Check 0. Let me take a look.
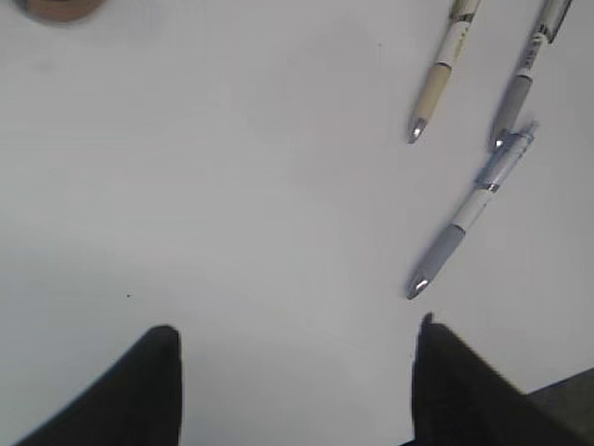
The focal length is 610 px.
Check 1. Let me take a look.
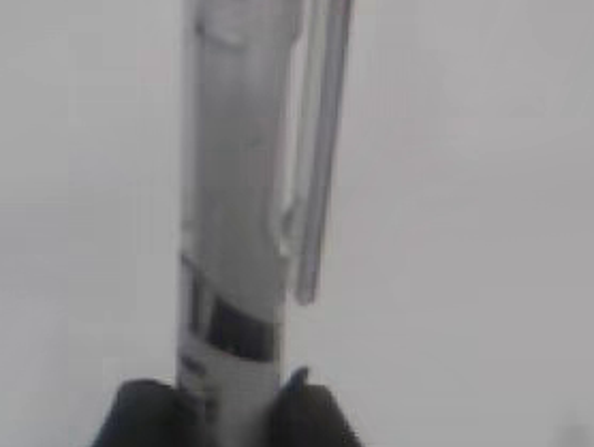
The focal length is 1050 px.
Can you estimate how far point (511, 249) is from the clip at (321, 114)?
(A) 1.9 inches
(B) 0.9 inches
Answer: A
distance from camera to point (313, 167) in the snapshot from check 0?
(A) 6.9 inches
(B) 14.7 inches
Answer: B
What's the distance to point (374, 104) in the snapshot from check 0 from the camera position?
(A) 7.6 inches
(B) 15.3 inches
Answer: B
